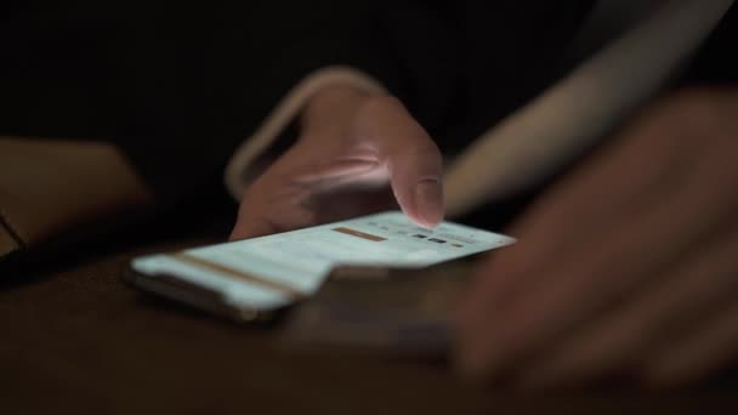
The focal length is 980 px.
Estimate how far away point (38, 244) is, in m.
0.395
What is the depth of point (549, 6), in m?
0.459
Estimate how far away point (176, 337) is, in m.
0.302
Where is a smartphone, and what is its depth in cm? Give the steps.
Location: (301, 262)
Edges: (134, 284), (509, 237)
Size in pixels = √((509 - 134)² + (284 - 237)²) = 378 px
Physical size ≈ 13.5 cm
Distance from the camera = focal length × physical size / size in pixels = 980 × 13.5 / 378 = 35.0 cm
